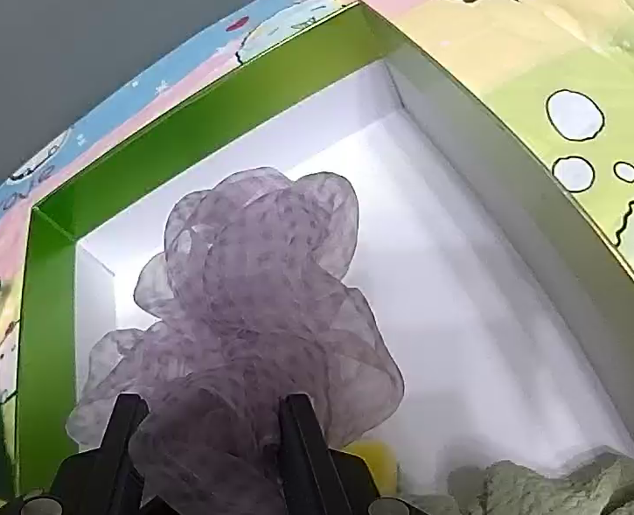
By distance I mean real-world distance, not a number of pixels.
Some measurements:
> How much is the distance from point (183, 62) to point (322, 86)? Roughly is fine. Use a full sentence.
Measured point to point, point (183, 62) and point (322, 86) are 27 centimeters apart.
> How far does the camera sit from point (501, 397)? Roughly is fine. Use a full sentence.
From where the picture was taken, point (501, 397) is about 18 centimeters away.
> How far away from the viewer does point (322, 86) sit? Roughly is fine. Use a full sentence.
The estimated depth of point (322, 86) from the camera is 26 centimeters.
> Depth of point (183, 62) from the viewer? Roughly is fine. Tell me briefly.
The scene depth at point (183, 62) is 47 centimeters.
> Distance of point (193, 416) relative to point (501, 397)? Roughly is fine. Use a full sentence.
In the real scene, point (501, 397) and point (193, 416) are separated by 12 centimeters, point to point.
